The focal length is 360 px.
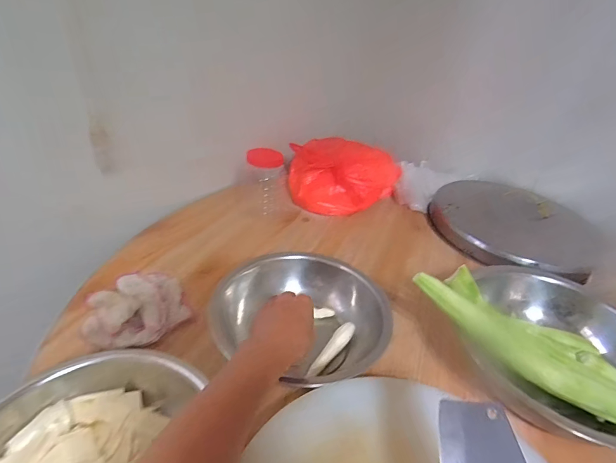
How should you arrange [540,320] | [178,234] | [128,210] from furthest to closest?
[178,234], [128,210], [540,320]

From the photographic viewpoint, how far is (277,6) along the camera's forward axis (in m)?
1.00

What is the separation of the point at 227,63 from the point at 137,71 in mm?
441

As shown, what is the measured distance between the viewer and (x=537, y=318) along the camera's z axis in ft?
2.08

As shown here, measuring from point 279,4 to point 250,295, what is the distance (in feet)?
2.78

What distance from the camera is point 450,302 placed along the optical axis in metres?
0.52

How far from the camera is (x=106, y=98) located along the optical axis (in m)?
0.67

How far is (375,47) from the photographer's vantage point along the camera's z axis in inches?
39.64

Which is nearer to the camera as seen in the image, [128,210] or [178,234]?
[128,210]

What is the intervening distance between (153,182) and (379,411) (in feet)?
2.10

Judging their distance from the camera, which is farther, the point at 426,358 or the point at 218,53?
the point at 218,53

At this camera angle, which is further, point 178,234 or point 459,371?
point 178,234

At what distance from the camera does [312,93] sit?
1.16 meters

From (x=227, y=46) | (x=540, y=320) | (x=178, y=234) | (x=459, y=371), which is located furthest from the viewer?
(x=227, y=46)

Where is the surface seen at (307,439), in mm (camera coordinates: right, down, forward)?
(-1, 241, 415)

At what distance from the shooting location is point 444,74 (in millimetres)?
965

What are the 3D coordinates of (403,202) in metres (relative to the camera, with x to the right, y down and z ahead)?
(0.285, -0.088, 1.065)

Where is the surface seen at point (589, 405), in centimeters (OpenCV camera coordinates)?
(38.6, 23.9, 48.6)

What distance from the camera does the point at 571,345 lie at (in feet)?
1.97

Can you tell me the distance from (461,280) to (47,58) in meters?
0.75

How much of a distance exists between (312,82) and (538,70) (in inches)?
24.24

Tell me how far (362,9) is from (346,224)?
585 mm

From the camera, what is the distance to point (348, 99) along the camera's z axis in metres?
1.14
